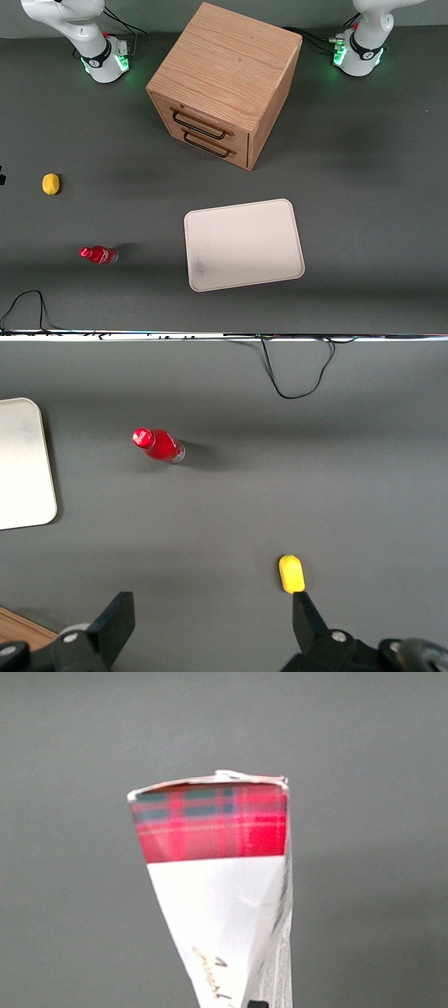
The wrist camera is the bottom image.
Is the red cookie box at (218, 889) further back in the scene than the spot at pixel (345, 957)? No
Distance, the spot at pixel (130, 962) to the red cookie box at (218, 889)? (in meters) It comes to 0.516 m.
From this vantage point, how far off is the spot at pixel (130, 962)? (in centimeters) I'd say 60.3 cm.
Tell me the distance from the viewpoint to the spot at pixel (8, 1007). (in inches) Its depth is about 25.0 in.
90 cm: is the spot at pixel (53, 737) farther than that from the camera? No
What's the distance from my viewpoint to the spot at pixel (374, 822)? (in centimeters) That's 54.1 cm.
